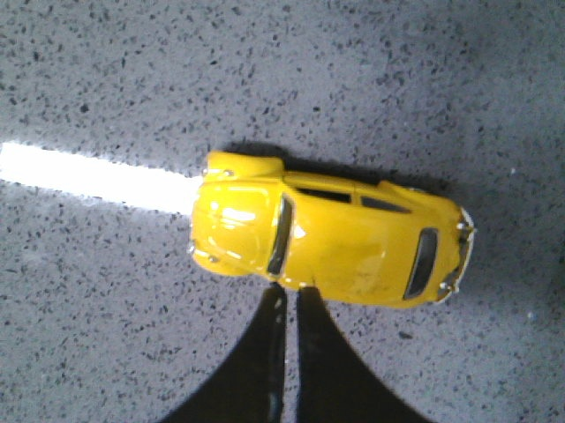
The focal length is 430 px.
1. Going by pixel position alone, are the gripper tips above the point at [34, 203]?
No.
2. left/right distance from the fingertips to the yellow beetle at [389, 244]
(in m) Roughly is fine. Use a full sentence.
The sideways correction needed to align the end effector with the yellow beetle at [389, 244] is 0.04 m right.
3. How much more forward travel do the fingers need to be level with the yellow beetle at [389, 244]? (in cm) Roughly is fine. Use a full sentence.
In the pointing direction, the distance still to close between the jaws and the yellow beetle at [389, 244] is 3 cm.
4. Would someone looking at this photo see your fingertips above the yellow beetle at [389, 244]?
No.
